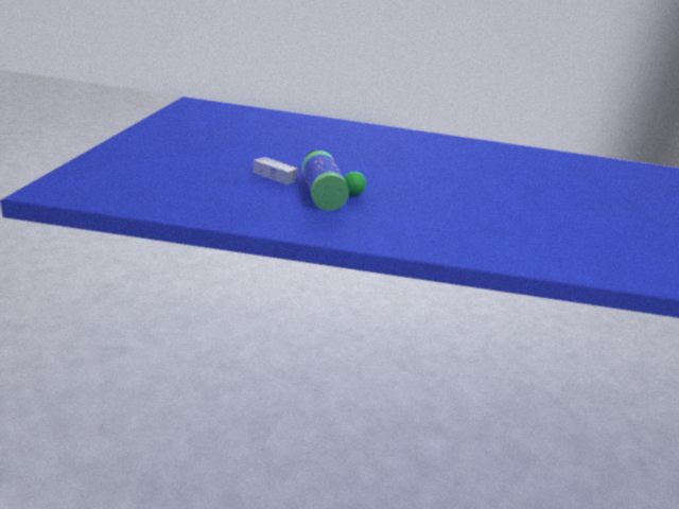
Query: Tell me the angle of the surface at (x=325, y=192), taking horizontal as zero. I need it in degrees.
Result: 90 degrees
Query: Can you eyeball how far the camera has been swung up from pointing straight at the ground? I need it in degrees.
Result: 65 degrees
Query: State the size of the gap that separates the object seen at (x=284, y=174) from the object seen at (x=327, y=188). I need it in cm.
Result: 0.7 cm
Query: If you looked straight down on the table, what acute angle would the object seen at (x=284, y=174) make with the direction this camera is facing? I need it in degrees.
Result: 59 degrees
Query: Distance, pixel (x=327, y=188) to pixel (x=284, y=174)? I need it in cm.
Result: 13.1 cm
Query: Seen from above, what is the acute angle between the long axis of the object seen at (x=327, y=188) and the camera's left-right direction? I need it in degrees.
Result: 80 degrees
